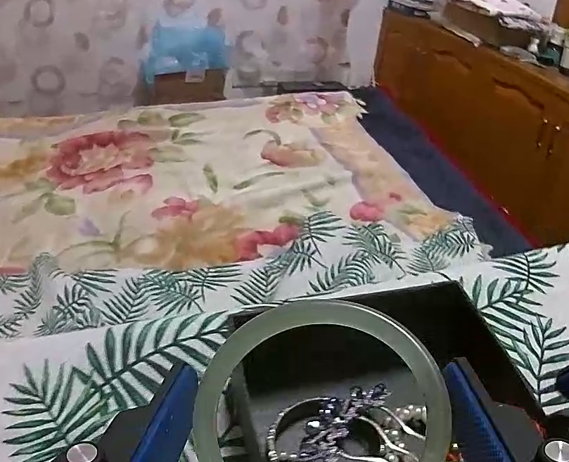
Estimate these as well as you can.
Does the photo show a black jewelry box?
yes
